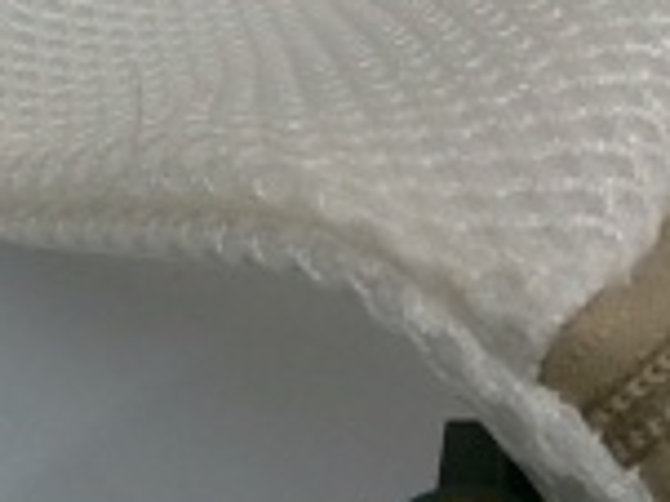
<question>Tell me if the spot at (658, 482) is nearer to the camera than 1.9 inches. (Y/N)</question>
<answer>N</answer>
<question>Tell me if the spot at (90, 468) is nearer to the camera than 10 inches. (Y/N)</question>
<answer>Y</answer>
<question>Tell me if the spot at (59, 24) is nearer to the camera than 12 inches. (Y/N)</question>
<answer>Y</answer>
